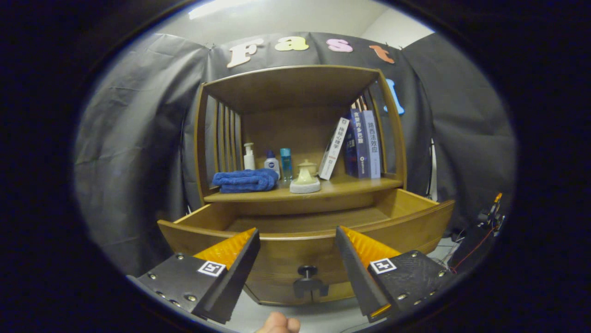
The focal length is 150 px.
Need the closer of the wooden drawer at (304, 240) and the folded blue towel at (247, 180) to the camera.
The wooden drawer.
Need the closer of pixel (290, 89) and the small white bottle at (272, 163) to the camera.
Pixel (290, 89).
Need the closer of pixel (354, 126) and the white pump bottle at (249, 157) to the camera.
Pixel (354, 126).
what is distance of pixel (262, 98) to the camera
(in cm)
Roughly 50.7 cm.
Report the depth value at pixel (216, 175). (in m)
Roughly 0.398 m.
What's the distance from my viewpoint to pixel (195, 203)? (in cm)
Roughly 69.1 cm.
